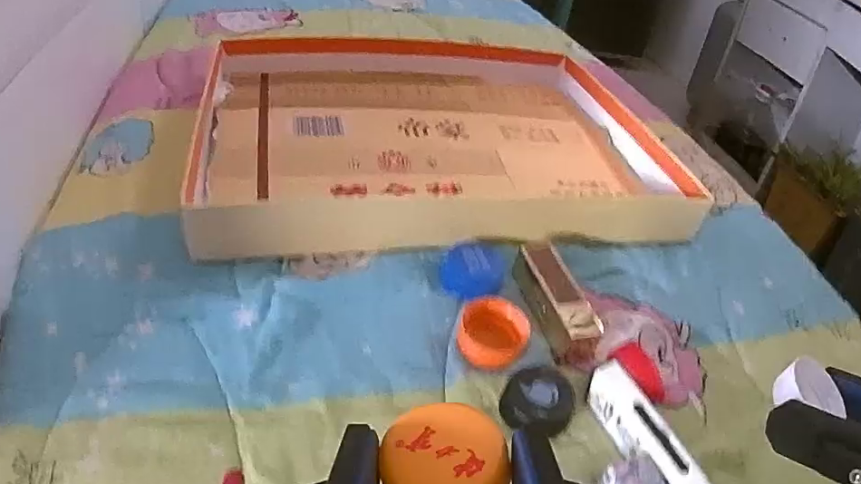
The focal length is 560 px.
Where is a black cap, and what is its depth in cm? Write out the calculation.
Pixel: (538, 400)
Edges: (503, 390), (574, 407)
Size in pixels = √((574 − 503)² + (407 − 390)²) = 73 px
True size ≈ 2.9 cm
Depth = focal length × true size / size in pixels = 560 × 2.9 / 73 = 22.2 cm
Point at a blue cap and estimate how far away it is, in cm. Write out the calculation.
Pixel: (473, 268)
Edges: (439, 269), (507, 277)
Size in pixels = √((507 − 439)² + (277 − 269)²) = 68 px
True size ≈ 3.2 cm
Depth = focal length × true size / size in pixels = 560 × 3.2 / 68 = 26.4 cm
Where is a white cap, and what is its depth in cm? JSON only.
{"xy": [808, 384], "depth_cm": 15.9}
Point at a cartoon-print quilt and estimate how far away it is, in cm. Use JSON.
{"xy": [165, 371], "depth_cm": 20.1}
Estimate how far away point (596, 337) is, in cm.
23.9
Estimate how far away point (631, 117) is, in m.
0.385
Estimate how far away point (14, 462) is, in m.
0.156
